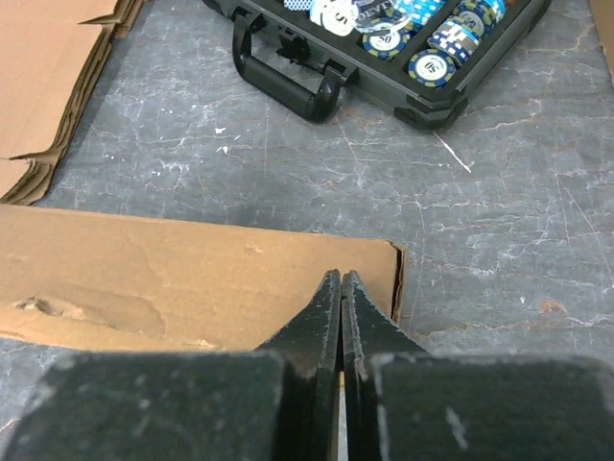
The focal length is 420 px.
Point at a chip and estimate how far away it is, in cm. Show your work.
Location: (431, 67)
Opposite edges: (417, 53), (446, 83)
Size in the image = √((446 - 417)² + (83 - 53)²) = 42 px
Real size ≈ 3.8 cm
Distance from the camera = focal length · real size / size in the image = 420 · 3.8 / 42 = 38.0 cm
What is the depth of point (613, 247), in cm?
34.2
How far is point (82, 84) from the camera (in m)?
0.445
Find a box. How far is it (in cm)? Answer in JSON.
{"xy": [67, 279], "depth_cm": 17.1}
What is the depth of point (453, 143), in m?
0.392
